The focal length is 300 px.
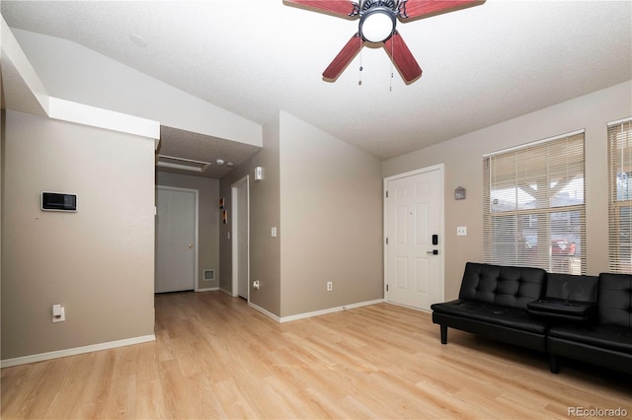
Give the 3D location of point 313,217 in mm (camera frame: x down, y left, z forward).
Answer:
(104, 35, 4160)

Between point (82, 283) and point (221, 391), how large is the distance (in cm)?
186

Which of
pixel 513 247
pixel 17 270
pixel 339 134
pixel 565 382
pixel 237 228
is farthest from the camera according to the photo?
pixel 237 228

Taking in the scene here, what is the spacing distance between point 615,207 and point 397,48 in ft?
8.44

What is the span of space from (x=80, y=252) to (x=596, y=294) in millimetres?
4745

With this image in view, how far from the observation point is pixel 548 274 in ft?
9.66

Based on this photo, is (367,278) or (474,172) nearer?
(474,172)

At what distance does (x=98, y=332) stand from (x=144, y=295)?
50 cm

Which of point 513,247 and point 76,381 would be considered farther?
point 513,247

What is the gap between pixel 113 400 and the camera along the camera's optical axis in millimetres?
2023

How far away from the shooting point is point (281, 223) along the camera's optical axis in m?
3.86

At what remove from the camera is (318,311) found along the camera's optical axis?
4125 millimetres

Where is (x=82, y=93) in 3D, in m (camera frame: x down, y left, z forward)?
(-1.26, 2.51, 3.18)

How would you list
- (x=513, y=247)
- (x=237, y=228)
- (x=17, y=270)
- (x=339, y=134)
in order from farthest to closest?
(x=237, y=228), (x=339, y=134), (x=513, y=247), (x=17, y=270)

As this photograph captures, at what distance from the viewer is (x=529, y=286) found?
295 centimetres

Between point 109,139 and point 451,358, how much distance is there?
3970mm

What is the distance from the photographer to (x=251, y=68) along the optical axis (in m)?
3.12

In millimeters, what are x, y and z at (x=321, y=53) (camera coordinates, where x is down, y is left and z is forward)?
(-1481, -51, 2797)

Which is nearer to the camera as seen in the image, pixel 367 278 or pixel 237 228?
pixel 367 278

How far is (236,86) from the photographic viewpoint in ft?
11.4

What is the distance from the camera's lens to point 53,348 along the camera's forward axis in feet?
8.95

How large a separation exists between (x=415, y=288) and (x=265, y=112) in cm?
333

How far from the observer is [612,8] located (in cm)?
198
